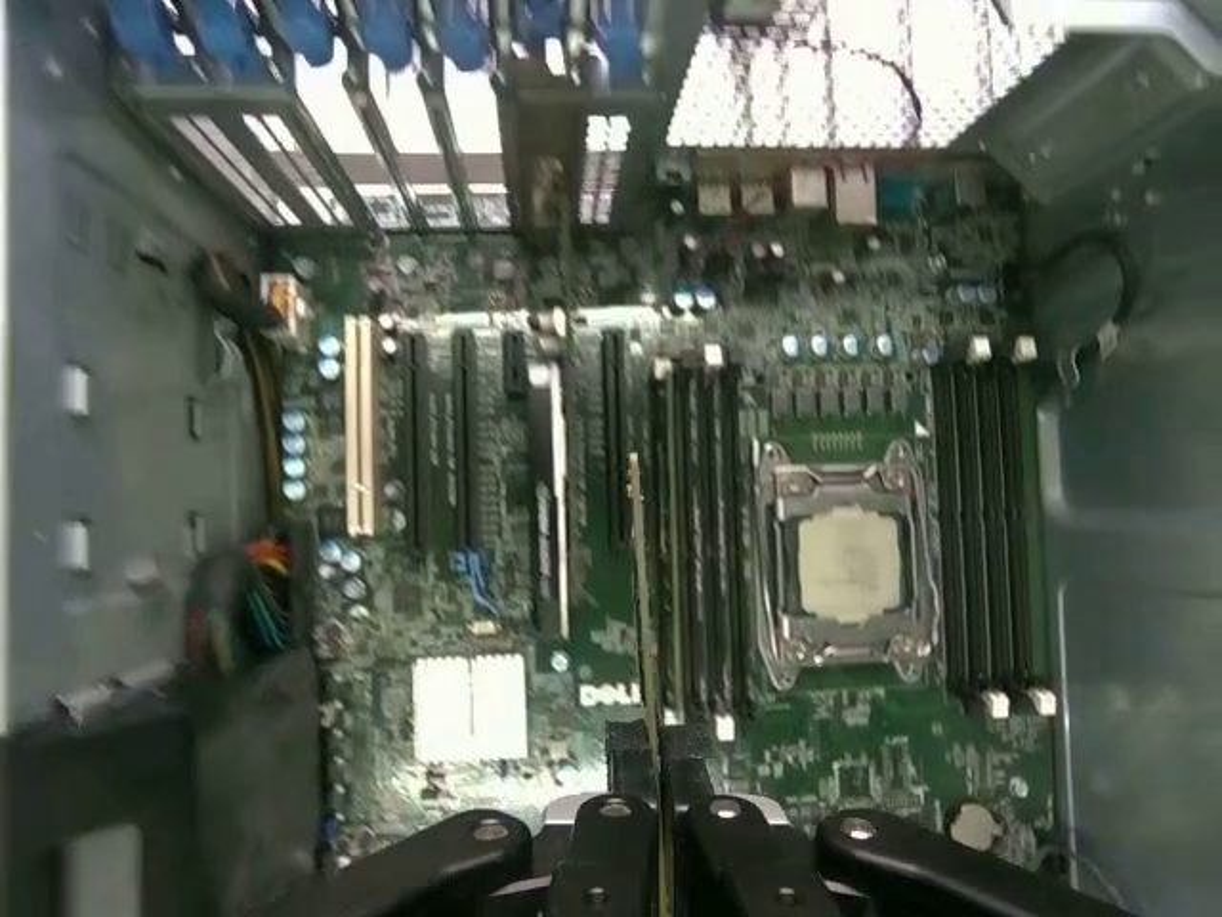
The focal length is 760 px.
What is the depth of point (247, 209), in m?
0.279
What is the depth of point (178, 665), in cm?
22.6
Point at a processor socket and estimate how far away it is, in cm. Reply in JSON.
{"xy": [844, 566], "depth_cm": 31.4}
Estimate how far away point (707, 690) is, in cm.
31.2
